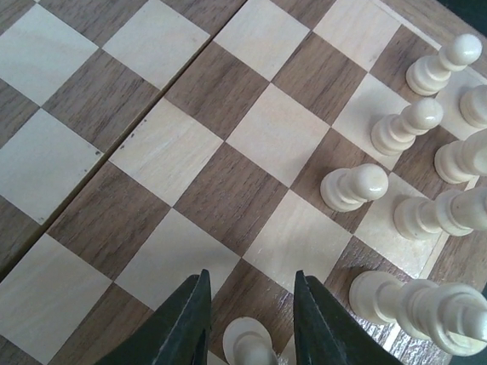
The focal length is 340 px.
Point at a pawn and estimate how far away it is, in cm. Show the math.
Position in the image: (395, 133)
Opposite edges: (373, 144), (442, 109)
Size in the image = √((442 - 373)² + (144 - 109)²) = 77 px
Real size ≈ 2.8 cm
Depth = focal length × real size / size in the image = 340 × 2.8 / 77 = 12.4 cm
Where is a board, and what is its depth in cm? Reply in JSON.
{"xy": [171, 114], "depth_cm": 12.3}
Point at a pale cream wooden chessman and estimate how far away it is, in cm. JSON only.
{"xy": [429, 74], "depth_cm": 13.2}
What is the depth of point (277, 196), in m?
0.123
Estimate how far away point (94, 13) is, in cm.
12.7
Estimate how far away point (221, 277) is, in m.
0.114
